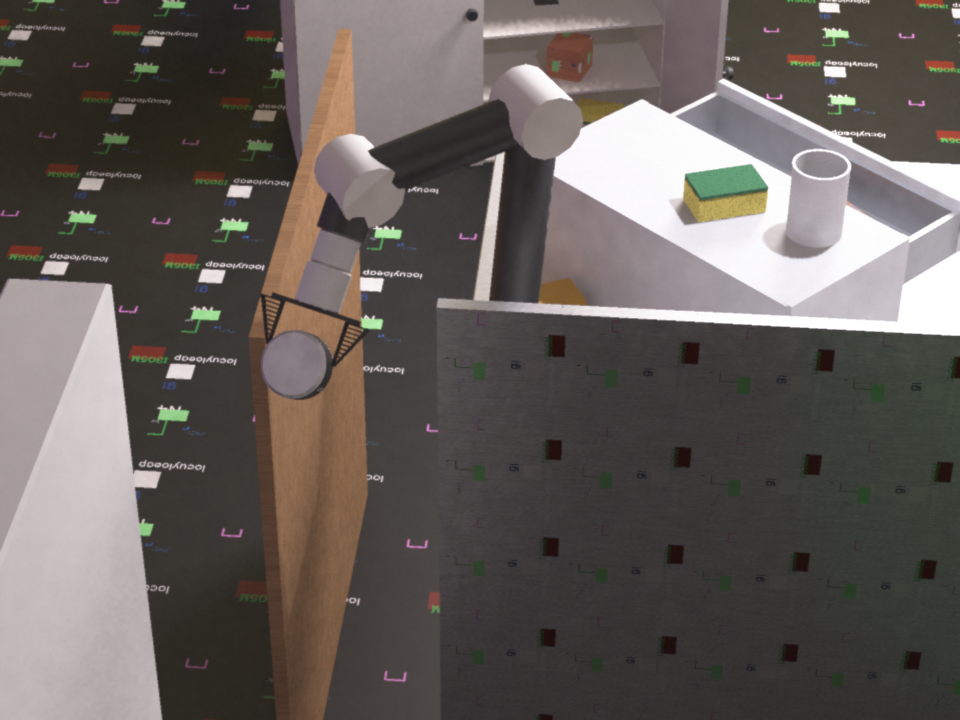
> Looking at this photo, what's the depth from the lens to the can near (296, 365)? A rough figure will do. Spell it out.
Nine feet
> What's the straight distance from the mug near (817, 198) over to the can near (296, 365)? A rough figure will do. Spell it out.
Two feet
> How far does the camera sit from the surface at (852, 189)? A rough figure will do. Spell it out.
Ten feet
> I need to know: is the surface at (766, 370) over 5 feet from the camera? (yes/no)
Yes
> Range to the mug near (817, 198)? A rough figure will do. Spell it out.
Nine feet
